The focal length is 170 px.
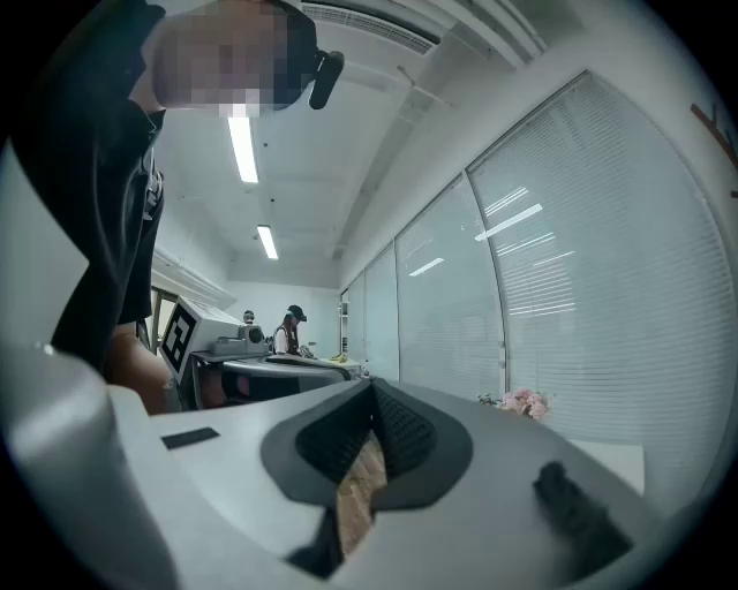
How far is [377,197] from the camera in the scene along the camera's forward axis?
268.6cm

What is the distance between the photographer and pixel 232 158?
1649 millimetres

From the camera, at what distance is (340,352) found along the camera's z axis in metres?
4.189

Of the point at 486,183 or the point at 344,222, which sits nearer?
the point at 486,183

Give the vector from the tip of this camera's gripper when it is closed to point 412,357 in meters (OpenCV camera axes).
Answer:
(0.387, 0.539, 1.424)

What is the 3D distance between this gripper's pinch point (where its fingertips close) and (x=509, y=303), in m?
1.008

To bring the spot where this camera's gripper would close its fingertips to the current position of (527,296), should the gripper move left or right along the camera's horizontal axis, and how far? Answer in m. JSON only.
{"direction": "right", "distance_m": 0.784}

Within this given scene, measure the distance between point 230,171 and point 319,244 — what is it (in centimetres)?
261.4

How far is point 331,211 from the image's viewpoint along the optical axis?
10.353ft

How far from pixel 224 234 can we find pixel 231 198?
1.298 metres

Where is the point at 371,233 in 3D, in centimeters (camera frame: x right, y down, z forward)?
(1.5, -99.1, 276.4)

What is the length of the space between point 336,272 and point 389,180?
9.795ft

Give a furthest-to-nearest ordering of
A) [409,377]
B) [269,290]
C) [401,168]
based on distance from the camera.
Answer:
[269,290] > [401,168] > [409,377]

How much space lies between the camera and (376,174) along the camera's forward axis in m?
2.422

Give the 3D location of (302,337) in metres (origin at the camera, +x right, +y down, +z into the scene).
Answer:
(-1.694, 1.078, 4.095)

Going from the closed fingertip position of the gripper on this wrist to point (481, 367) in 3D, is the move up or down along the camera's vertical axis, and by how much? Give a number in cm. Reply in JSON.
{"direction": "down", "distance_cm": 37.8}

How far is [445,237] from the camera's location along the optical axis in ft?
4.136

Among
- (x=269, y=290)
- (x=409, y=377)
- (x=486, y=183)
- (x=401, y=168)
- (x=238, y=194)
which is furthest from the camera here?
(x=269, y=290)

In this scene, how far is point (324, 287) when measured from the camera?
4592 millimetres

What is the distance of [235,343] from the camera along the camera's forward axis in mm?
153

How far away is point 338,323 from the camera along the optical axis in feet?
14.570

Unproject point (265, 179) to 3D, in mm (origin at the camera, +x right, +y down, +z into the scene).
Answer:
(-1650, -1801, 2201)

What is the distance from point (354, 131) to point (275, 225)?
8.332ft

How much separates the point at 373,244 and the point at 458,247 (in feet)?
5.608

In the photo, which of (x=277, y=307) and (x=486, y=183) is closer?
(x=486, y=183)

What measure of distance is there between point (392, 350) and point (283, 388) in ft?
6.081

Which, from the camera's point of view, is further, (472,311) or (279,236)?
(279,236)
